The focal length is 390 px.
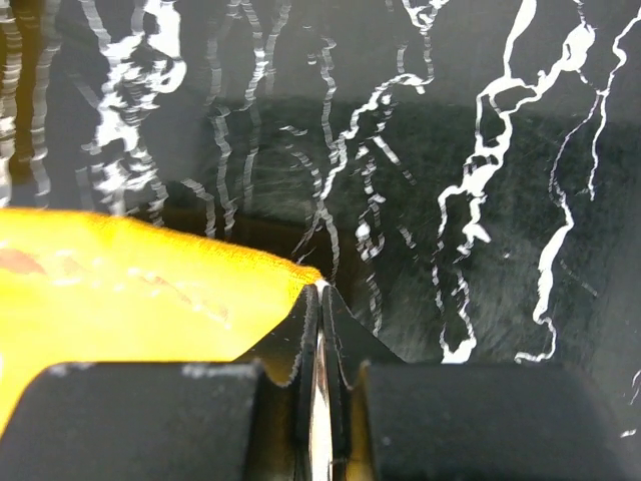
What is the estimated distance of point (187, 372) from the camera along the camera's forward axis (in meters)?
0.035

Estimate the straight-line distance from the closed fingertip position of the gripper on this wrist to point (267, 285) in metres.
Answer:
0.029

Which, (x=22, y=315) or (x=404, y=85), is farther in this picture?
(x=22, y=315)

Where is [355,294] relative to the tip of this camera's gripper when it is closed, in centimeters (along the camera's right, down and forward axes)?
(1.9, 0.8, 6.7)

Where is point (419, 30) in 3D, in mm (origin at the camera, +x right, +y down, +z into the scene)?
(48, -108, 196)

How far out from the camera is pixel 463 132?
19.5 centimetres

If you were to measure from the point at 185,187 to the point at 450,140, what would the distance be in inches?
6.07

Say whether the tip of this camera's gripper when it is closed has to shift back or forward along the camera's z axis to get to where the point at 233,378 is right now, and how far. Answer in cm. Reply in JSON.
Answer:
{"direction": "back", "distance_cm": 11.0}

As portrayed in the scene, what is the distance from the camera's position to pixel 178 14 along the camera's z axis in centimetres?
23.0

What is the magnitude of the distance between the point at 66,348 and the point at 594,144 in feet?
1.036

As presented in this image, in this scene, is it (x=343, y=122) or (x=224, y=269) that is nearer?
(x=224, y=269)

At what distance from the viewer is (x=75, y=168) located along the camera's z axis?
258 mm

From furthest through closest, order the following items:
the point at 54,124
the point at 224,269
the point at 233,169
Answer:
the point at 54,124 → the point at 233,169 → the point at 224,269

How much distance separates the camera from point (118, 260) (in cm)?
18.8

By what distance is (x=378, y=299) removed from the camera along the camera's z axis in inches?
8.38

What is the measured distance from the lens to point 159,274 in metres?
0.184

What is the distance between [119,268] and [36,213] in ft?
0.184

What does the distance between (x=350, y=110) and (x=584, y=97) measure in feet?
0.363

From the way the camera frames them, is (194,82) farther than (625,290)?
Yes

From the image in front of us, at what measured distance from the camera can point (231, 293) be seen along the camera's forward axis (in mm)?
175

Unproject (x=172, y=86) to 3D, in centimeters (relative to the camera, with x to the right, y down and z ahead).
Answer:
(-9.1, -9.5, 23.5)

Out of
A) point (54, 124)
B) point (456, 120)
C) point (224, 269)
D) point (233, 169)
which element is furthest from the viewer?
point (54, 124)

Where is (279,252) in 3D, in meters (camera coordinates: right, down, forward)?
(-0.026, 0.004, 0.226)

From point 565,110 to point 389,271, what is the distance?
11.3 centimetres

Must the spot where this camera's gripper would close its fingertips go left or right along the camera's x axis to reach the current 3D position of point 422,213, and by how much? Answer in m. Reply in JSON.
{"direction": "right", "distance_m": 0.052}

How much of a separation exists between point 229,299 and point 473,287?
0.396ft

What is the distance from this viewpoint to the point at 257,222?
227mm
